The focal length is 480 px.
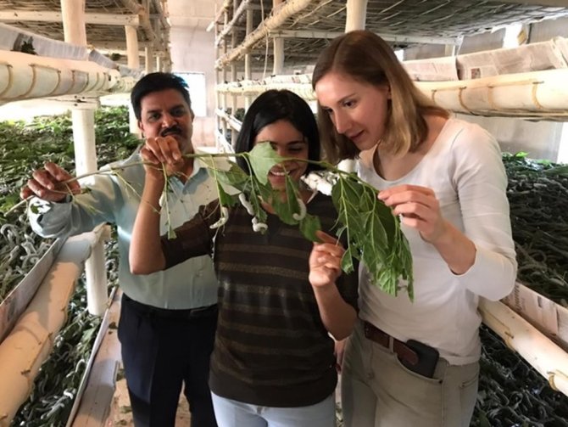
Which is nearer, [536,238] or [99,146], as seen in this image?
[536,238]

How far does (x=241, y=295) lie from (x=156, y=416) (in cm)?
70

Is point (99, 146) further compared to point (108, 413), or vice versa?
point (99, 146)

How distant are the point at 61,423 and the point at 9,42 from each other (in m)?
1.35

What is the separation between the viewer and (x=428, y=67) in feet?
3.81

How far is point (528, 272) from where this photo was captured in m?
1.30

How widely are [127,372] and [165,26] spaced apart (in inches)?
295

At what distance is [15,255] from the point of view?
58.4 inches

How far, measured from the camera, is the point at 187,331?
1357 millimetres

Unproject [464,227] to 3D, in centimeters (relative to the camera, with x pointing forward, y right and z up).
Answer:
(78, 29, -2)

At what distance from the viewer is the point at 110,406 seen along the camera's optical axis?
77.7 inches

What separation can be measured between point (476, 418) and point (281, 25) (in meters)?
2.76

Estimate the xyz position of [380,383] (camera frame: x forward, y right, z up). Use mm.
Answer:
(953, 190, -335)

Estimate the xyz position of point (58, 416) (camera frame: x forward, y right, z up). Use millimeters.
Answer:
(1685, -788, -707)

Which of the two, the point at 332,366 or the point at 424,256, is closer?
the point at 424,256

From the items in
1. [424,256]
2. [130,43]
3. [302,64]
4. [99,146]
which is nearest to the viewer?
[424,256]

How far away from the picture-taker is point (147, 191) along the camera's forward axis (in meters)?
0.86

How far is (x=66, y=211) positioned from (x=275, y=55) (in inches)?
116

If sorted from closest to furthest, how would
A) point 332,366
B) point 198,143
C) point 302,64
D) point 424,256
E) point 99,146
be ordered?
point 424,256 → point 332,366 → point 99,146 → point 302,64 → point 198,143

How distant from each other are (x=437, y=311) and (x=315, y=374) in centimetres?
27

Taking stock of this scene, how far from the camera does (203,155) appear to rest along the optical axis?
632 mm

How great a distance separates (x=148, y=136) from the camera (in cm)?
129

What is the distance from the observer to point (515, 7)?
2475 mm
